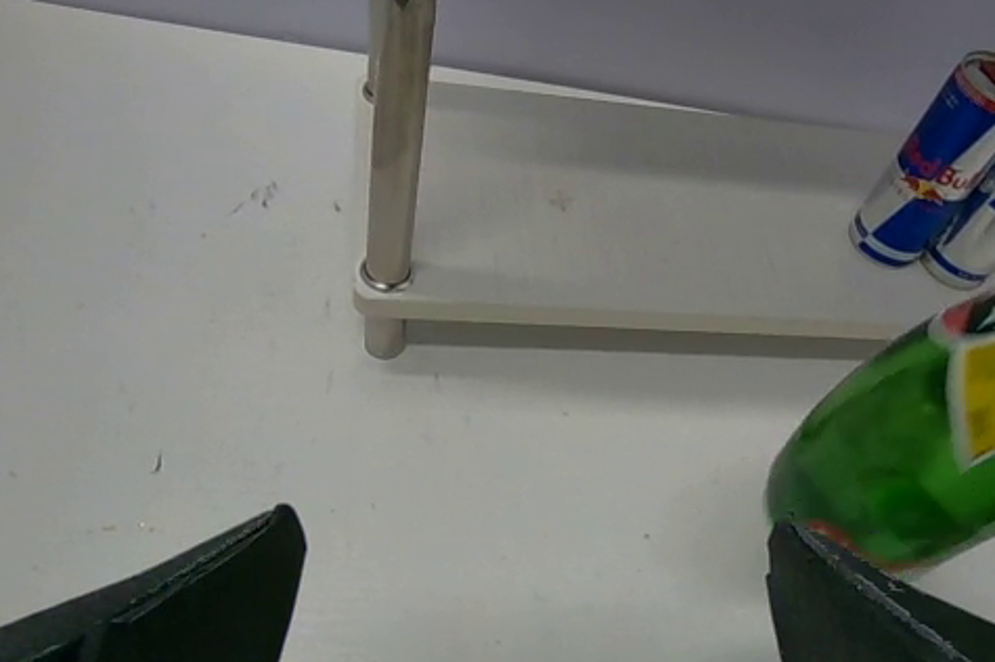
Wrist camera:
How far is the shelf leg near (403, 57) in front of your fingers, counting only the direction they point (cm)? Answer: 26.1 cm.
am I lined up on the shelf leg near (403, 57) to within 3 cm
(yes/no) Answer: No.
